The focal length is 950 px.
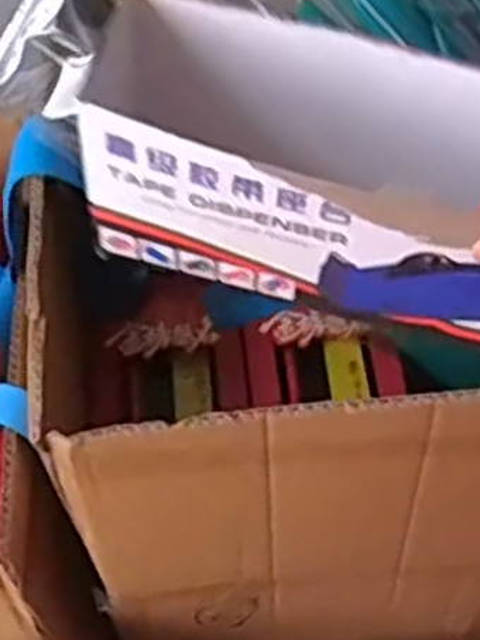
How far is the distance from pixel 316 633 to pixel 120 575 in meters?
0.175

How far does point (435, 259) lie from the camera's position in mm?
424

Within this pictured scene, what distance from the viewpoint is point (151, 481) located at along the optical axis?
19.59 inches

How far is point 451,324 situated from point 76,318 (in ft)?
0.853

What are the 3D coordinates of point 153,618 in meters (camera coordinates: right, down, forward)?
(-0.061, 0.206, 0.643)

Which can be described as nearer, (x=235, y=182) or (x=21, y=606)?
(x=235, y=182)

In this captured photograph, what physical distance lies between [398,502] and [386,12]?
31.0 cm

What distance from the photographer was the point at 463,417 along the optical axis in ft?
1.572

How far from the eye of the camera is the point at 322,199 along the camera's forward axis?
0.413 m

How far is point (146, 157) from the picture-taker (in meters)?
0.427

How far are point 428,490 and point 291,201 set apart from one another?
21.0cm

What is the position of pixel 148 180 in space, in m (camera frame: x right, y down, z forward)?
(-0.040, -0.061, 0.440)

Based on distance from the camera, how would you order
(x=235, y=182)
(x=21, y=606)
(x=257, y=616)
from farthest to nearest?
(x=257, y=616) > (x=21, y=606) > (x=235, y=182)

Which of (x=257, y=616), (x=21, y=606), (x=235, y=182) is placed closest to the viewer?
(x=235, y=182)

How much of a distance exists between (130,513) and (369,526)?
148 millimetres

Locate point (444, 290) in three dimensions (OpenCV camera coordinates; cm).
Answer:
(9.5, -1.3, 44.7)

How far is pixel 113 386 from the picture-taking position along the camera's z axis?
0.615 metres

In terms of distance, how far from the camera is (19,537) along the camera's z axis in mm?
539

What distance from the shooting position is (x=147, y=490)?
0.506m

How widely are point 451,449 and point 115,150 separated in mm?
230

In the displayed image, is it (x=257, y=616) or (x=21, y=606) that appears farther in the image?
(x=257, y=616)

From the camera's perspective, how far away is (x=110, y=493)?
503mm
